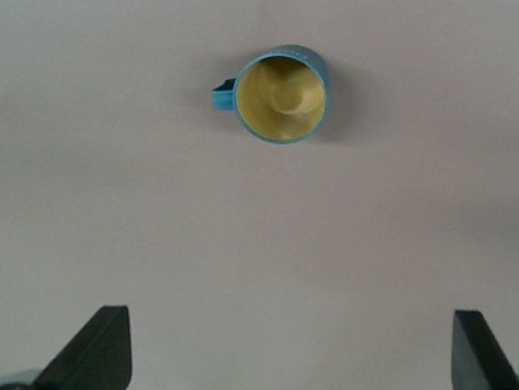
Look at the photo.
Looking at this image, if the gripper moves 70 centimetres forward, will the fingertips travel beyond the handle at (223, 96)? Return a boolean. True
Can you tell me whether the gripper should move up or down in the image to get closer to the cup at (277, 96)? Up
Does the handle at (223, 96) sit right of your fingertips? Return a boolean. False
